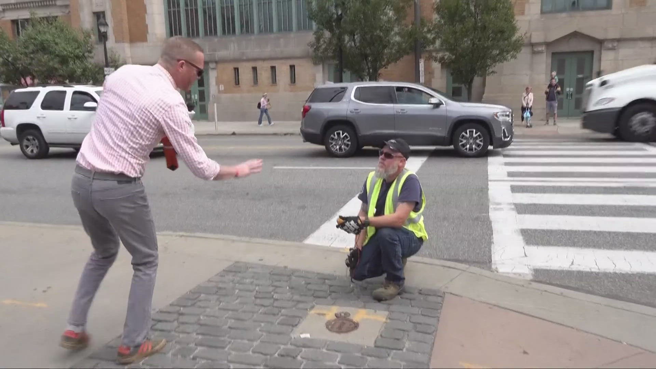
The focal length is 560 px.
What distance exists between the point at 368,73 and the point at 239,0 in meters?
10.4

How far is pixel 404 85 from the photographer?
12.8 m

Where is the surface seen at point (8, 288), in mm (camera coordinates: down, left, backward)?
(886, 2723, -4785)

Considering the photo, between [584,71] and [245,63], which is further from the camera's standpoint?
[245,63]

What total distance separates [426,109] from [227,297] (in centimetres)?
894

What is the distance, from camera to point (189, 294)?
4551 mm

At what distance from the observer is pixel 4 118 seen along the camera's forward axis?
15.0 metres

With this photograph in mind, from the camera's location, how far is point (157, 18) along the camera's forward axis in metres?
29.8

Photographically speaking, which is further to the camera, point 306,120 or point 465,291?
point 306,120

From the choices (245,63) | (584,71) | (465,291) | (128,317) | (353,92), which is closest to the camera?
(128,317)

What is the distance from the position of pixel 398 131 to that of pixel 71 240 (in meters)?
7.98

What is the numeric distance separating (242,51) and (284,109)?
3755mm

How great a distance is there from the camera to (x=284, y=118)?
27938 mm

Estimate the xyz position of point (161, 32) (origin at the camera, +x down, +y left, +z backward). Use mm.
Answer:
(-8151, 8921, -30141)

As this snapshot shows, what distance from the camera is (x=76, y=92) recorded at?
1438 centimetres

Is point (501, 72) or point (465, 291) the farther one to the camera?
point (501, 72)

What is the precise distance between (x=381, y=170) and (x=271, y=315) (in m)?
1.42

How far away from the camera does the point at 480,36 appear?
18.8 metres

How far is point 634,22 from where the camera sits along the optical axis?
22047 mm

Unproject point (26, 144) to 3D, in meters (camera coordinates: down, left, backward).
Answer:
(-1.05, 7.89, -14.68)

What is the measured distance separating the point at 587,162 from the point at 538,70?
13353 millimetres

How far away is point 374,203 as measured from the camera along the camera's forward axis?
4605 mm

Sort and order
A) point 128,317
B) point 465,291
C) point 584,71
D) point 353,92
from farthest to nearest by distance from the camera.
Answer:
point 584,71
point 353,92
point 465,291
point 128,317
